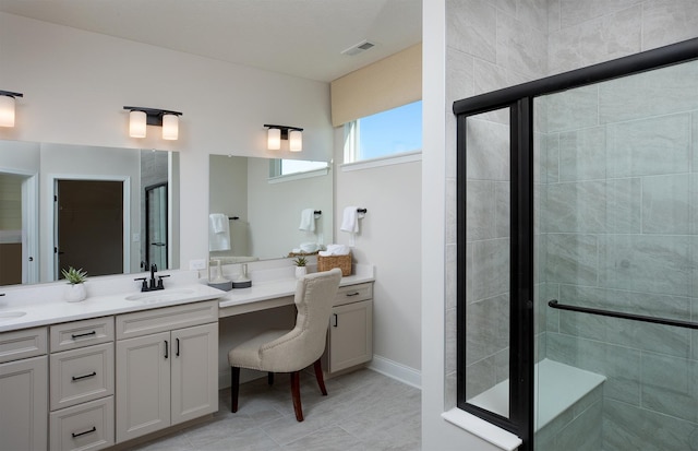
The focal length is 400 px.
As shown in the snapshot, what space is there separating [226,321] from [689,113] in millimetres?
3155

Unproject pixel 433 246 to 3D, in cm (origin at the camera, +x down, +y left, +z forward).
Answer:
(10, -40, 192)

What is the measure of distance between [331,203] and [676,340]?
2.88 metres

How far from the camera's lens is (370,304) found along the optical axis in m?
3.62

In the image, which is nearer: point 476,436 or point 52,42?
point 476,436

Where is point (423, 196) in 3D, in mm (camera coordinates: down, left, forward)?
(-144, -365, 1974)

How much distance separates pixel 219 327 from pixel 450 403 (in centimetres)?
207

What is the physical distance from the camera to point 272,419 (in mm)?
2787

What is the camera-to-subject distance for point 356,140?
3939 mm

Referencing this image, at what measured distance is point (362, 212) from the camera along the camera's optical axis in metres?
3.76

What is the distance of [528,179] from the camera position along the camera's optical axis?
1672 millimetres

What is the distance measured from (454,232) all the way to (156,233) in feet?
7.38

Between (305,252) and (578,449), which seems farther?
(305,252)

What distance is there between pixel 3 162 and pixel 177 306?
1377 millimetres

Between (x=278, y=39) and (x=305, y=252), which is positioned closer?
(x=278, y=39)

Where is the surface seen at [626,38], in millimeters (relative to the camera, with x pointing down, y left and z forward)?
(-1034, -1538, 2238)

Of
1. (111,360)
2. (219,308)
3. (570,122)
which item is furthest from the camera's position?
(219,308)

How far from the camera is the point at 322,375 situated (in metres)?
3.19

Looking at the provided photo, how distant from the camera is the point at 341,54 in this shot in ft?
10.8

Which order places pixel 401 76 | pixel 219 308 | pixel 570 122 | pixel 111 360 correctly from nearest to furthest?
pixel 570 122 → pixel 111 360 → pixel 219 308 → pixel 401 76

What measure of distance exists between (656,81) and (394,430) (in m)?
2.36

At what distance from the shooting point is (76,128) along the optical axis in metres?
2.75

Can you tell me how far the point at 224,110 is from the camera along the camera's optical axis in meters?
3.37
